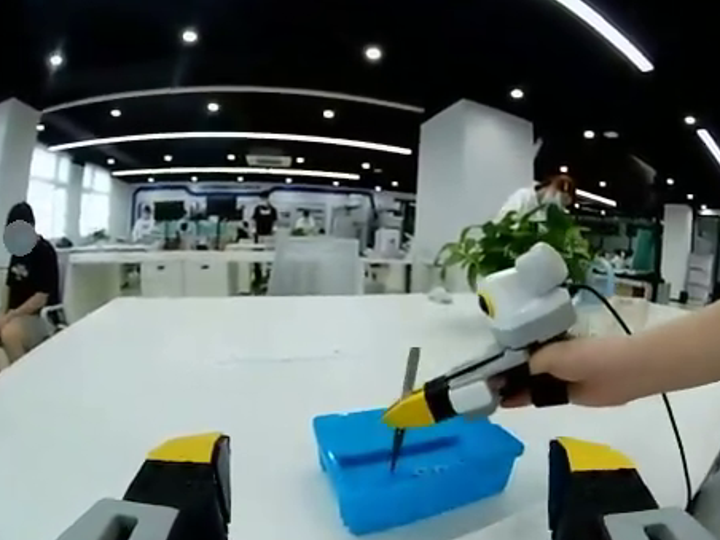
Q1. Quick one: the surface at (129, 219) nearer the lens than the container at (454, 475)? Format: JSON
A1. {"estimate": false}

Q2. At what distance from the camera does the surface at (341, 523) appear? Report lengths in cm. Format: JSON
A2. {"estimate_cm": 21.9}

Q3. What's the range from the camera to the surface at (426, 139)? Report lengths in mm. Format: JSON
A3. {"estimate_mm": 3934}

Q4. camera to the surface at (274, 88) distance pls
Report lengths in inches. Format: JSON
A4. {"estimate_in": 135.6}

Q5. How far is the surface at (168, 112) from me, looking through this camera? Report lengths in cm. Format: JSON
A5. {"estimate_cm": 367.7}

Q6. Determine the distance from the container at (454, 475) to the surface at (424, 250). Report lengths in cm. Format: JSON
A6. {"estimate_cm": 342.6}

